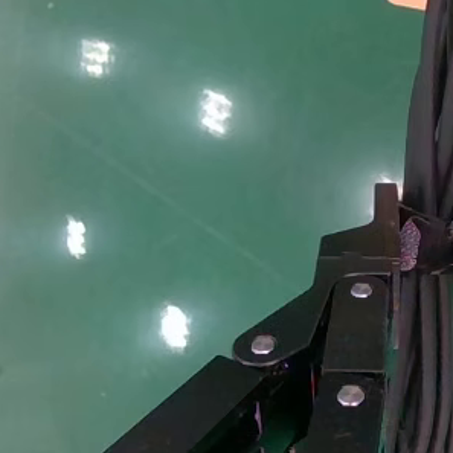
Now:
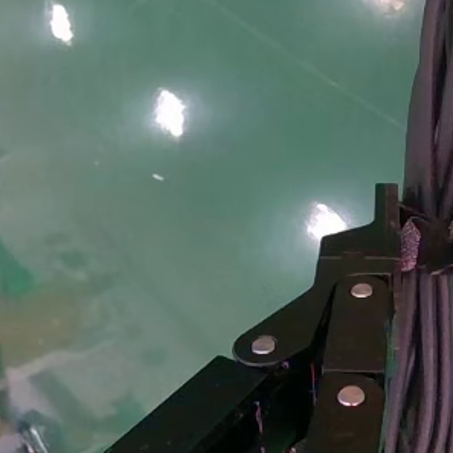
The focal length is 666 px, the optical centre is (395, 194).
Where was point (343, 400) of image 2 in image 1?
on the gripper
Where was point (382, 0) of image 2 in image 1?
hidden
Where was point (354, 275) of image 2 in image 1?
on the gripper
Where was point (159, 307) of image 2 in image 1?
out of view
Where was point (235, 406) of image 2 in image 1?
on the gripper
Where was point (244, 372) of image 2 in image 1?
on the gripper
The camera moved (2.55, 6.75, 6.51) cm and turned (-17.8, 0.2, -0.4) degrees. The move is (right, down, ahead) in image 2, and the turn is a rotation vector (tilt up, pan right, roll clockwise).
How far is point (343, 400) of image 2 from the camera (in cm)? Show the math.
Match in image 1: it moves with the camera, so can't triangulate
Depth by eye ≈ 9.4 cm
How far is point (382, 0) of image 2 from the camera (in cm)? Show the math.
Match in image 1: hidden, so can't triangulate
Depth by eye ≈ 46.0 cm
